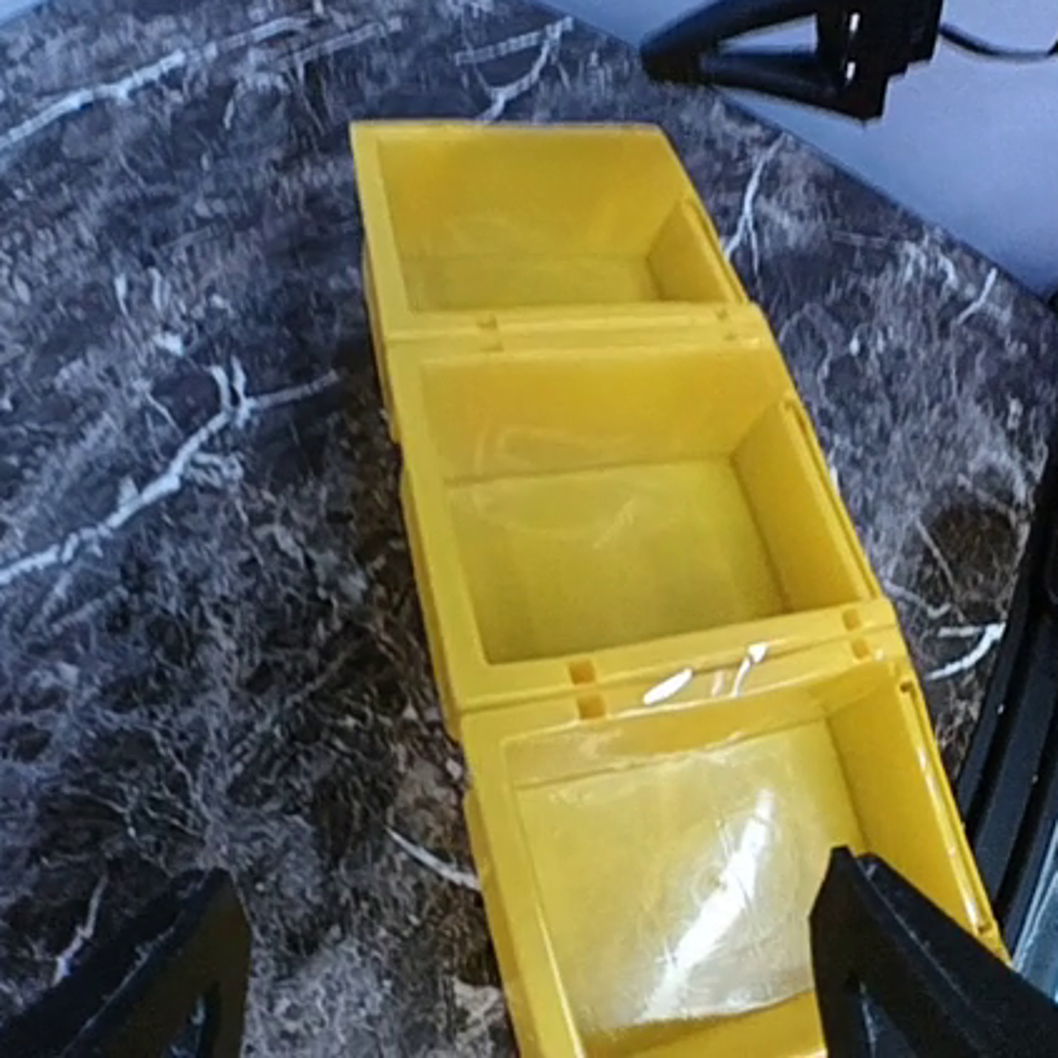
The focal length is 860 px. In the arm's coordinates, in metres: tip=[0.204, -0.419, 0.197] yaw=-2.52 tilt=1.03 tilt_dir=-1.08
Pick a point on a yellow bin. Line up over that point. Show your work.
Yellow bin: at (625, 517)
Going straight down, the gripper lands at: (407, 952)
Gap right in the picture ≈ 0.080 m
Gap up in the picture ≈ 0.167 m
Picture right, in the arm's axes = (cos(yaw), sin(yaw)) = (cos(-2.52), sin(-2.52)) = (-0.813, -0.582)
Picture up, in the arm's axes = (-sin(yaw), cos(yaw)) = (0.582, -0.813)
Move = gap right × picture right + gap up × picture up = 0.080 × (-0.813, -0.582) + 0.167 × (0.582, -0.813) = (0.032, -0.182) m
New position = tip + move = (0.204, -0.419) + (0.032, -0.182) = (0.236, -0.601) m
Distance to move = √(0.032² + (-0.182)²) = 0.185 m
Lined up before the move (within 0.02 m)? 0.185 ≥ 0.02, so no
